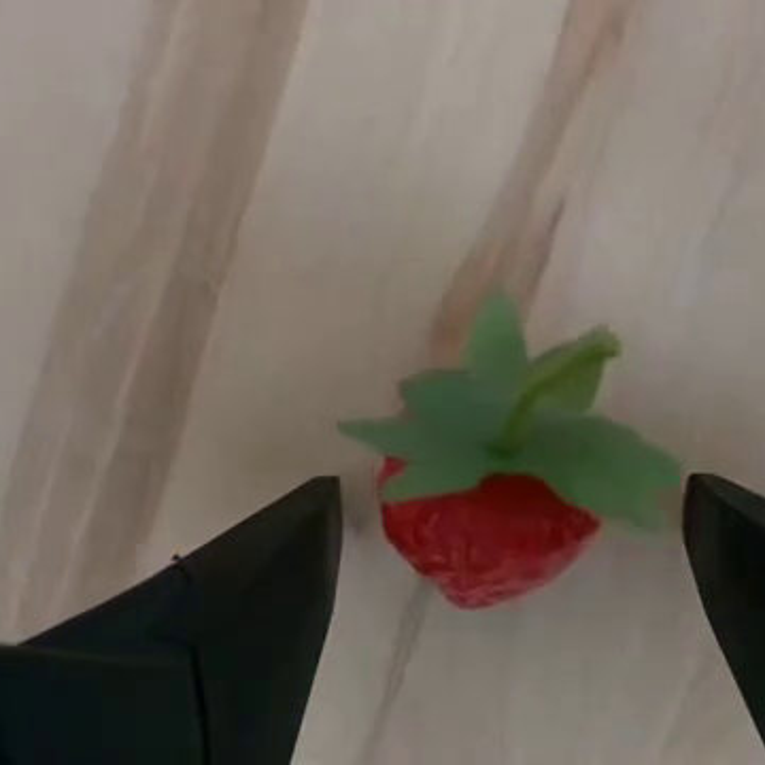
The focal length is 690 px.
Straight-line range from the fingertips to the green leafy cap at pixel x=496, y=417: 2.5 cm.
